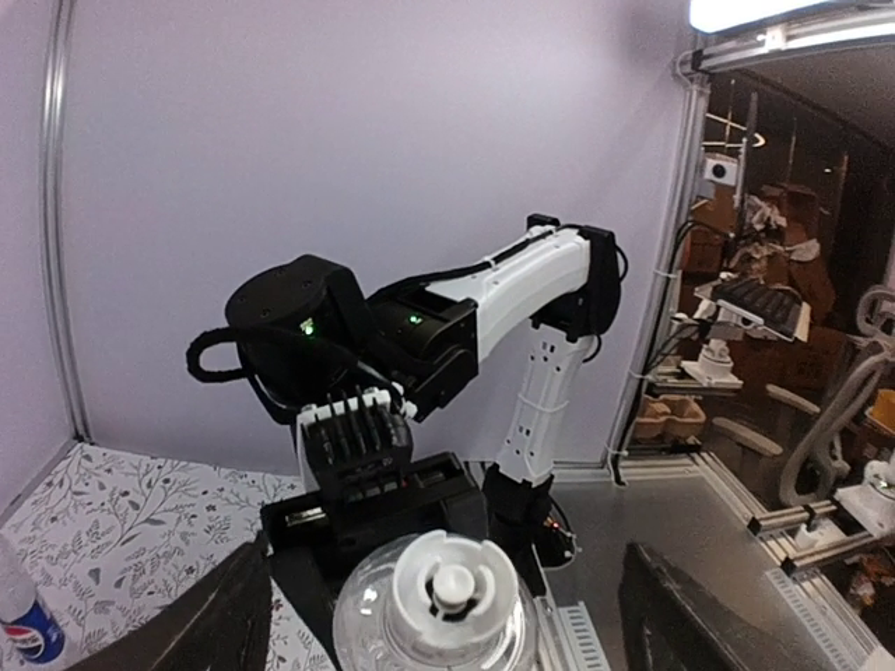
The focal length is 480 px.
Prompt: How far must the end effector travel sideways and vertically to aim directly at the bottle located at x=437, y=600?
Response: left 0.2 cm, then down 1.2 cm

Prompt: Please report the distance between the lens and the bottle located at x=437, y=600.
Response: 9.9 cm

